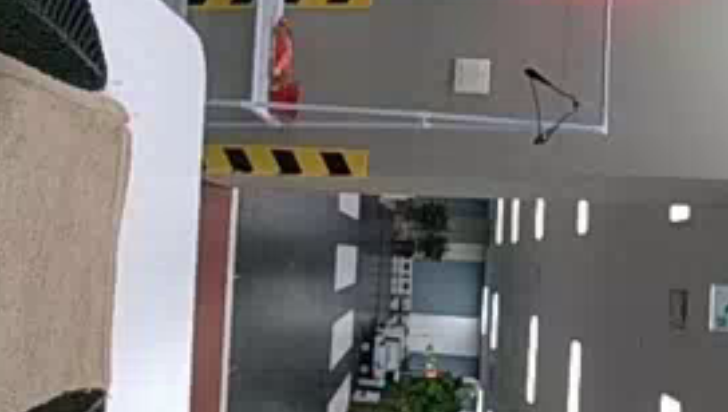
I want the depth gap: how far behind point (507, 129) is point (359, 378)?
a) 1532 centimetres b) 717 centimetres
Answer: b) 717 centimetres
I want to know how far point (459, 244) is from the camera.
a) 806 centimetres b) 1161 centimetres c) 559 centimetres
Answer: b) 1161 centimetres
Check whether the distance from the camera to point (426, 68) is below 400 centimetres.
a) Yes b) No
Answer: a) Yes
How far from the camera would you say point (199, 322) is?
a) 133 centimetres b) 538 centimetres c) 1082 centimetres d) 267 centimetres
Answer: d) 267 centimetres
